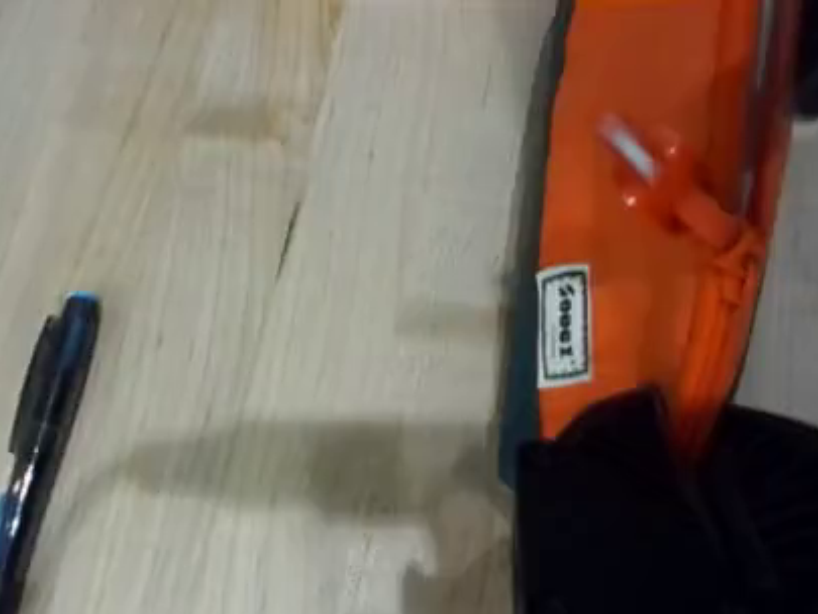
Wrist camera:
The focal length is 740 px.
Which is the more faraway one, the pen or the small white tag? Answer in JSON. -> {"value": "pen"}
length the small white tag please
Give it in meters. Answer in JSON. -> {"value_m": 0.034}
